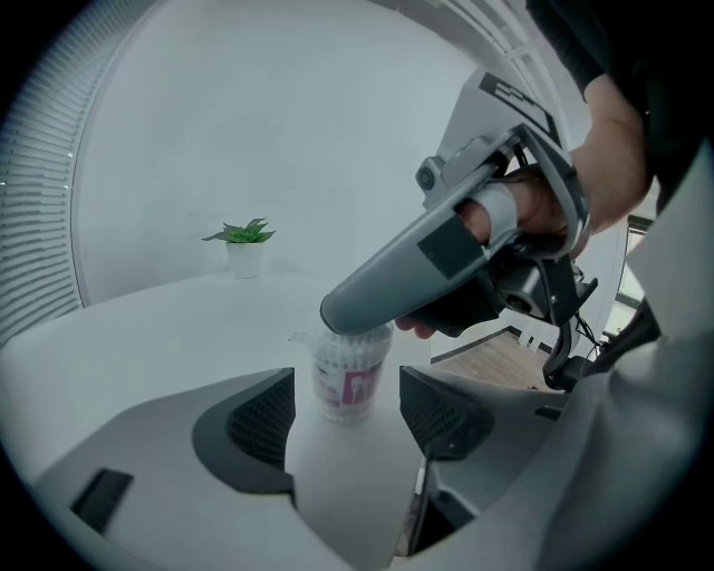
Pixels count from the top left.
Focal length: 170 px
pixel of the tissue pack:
not visible
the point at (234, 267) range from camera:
0.412 m
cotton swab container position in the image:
(351, 359)
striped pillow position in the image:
striped pillow not found
